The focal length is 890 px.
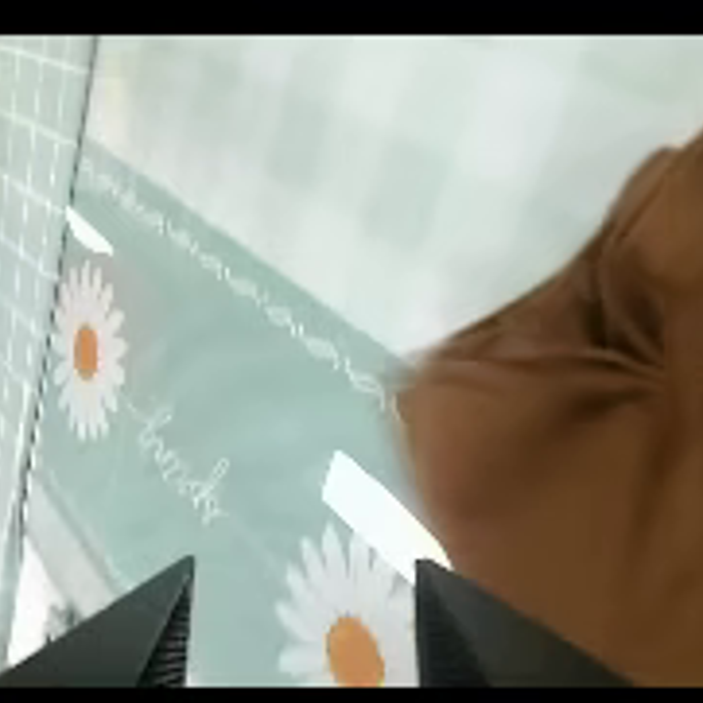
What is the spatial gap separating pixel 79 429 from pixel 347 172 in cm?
35.1

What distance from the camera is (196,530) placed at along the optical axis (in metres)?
0.512

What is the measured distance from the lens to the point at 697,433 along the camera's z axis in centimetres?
26.9

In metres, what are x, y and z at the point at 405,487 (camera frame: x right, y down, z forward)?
(0.023, 0.056, 0.368)

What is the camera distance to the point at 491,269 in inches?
12.94

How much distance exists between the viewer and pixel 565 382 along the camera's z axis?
0.302 meters

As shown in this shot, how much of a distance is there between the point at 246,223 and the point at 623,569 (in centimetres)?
25.9

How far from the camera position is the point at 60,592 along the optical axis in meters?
0.693

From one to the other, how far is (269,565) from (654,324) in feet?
0.816

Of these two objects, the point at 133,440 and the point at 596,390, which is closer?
the point at 596,390

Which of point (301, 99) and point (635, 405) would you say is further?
point (301, 99)

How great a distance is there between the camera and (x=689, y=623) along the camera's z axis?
27.2 cm

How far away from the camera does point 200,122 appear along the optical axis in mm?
494

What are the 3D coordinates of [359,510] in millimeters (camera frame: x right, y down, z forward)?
(3, 71, 392)

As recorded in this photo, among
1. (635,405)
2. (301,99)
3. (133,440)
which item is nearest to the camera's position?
(635,405)

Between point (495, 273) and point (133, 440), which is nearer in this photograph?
point (495, 273)

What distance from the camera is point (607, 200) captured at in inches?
11.39

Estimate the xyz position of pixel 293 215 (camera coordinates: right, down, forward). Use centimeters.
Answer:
(-2.8, -6.4, 42.5)

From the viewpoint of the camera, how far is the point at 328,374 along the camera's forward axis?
407mm

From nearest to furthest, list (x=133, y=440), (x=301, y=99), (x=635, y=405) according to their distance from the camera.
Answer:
(x=635, y=405) → (x=301, y=99) → (x=133, y=440)

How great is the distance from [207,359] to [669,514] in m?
0.285

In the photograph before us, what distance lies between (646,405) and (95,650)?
0.199 metres

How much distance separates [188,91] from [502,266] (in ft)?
0.842
